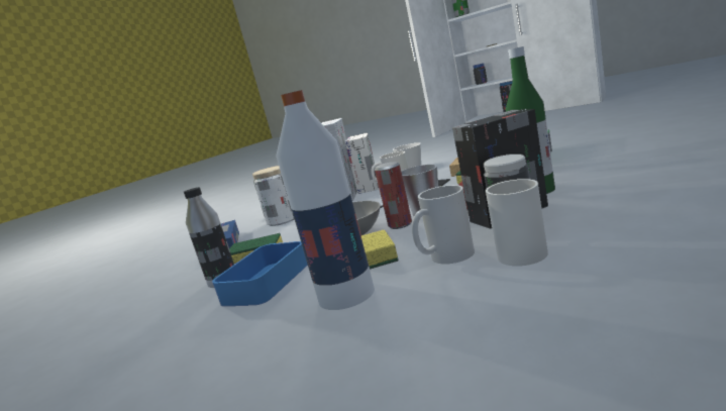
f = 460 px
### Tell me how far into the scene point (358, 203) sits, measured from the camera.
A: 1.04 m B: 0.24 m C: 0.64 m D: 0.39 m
A

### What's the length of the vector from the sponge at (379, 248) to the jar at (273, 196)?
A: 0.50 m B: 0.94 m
A

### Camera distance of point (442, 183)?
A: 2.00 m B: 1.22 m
B

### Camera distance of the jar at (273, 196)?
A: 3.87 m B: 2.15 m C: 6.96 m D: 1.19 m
D

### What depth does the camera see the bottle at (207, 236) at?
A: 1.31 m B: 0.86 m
B

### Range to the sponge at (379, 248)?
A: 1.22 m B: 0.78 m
B

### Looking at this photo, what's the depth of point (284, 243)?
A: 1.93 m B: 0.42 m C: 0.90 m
C

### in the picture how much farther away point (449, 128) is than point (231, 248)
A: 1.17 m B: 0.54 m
A

